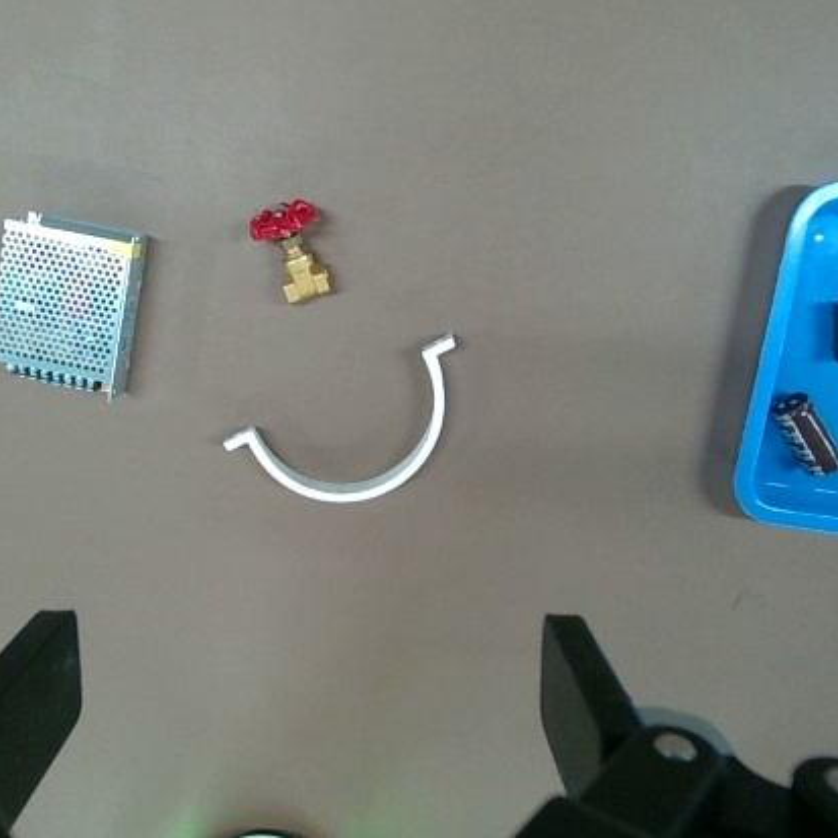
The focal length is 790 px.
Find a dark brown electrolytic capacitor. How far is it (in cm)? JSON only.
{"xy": [796, 416], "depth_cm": 59.5}
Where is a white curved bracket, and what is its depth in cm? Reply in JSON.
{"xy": [309, 487], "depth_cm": 62.9}
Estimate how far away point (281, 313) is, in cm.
62.9
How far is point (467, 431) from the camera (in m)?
0.638
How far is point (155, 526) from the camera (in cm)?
66.3
